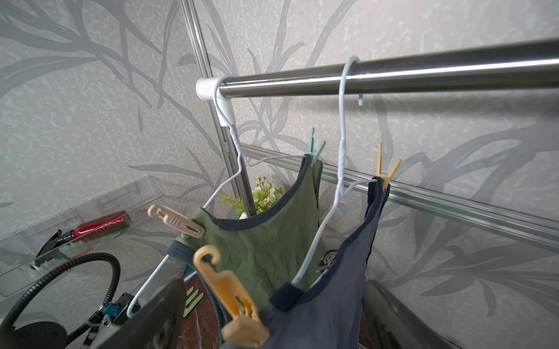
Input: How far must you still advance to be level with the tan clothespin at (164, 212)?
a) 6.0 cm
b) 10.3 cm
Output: b
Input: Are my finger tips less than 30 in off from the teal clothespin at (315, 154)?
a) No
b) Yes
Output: b
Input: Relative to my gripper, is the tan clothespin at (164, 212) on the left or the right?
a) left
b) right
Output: a
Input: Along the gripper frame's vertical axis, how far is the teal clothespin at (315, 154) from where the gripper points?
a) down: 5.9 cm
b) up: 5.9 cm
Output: a
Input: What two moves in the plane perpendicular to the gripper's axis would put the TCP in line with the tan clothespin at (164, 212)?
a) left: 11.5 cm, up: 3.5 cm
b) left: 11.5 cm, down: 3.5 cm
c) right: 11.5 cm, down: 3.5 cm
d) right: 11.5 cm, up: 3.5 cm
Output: b
